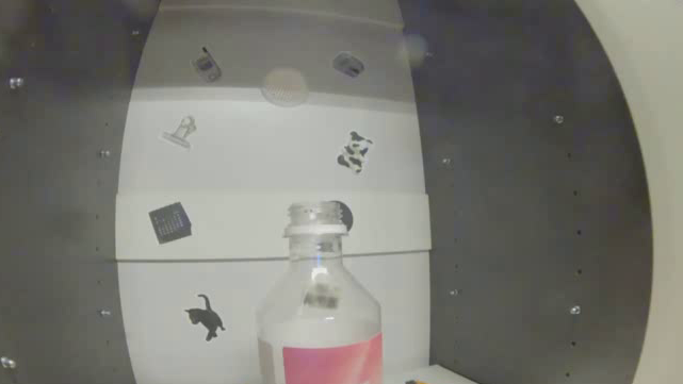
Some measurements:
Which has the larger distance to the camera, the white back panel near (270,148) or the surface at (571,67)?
The white back panel near (270,148).
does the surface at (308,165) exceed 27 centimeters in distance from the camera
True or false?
True.
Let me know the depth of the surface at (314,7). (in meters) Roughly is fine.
0.45 meters.
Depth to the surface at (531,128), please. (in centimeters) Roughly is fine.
26 centimeters.
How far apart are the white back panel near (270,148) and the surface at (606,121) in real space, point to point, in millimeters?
335 millimeters.
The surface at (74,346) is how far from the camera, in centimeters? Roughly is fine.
17 centimeters.
